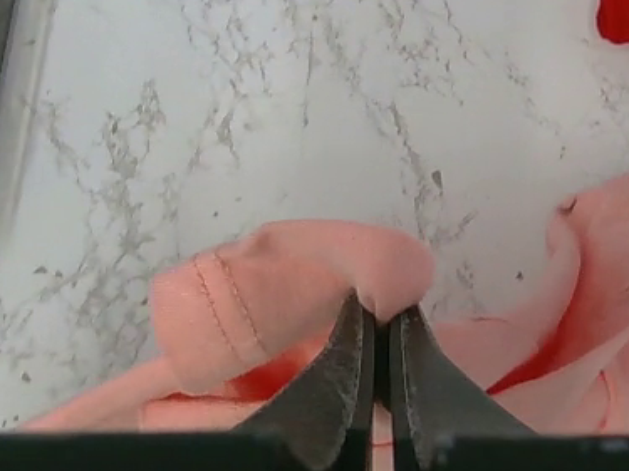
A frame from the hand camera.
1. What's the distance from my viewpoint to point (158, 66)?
roughly 0.603 meters
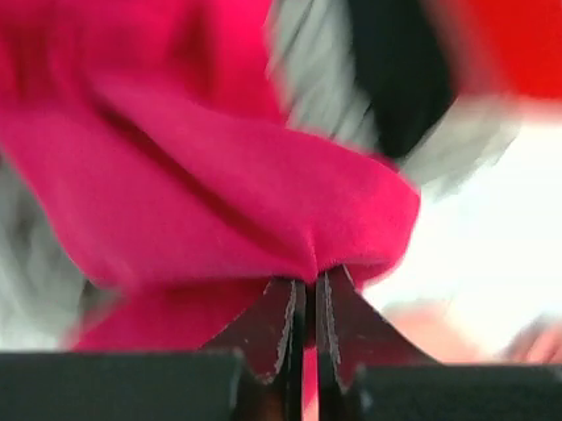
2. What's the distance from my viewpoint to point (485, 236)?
roughly 0.568 meters
